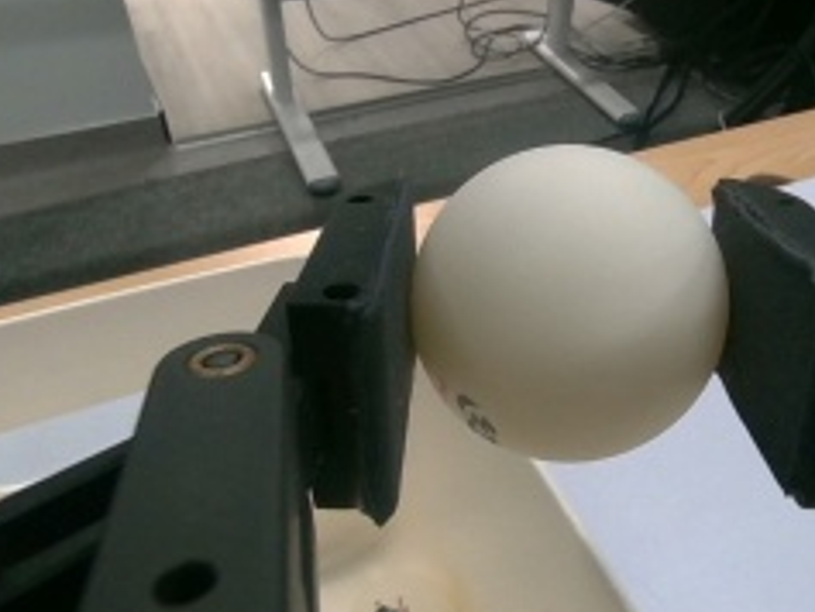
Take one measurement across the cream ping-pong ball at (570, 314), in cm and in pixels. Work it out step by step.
True size ≈ 4.6 cm
Edge pixels: (570, 146), (570, 459)
Size in the image = 459 - 146 = 313 px
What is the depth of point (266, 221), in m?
1.53
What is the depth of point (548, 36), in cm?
209.9
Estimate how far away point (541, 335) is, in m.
0.10
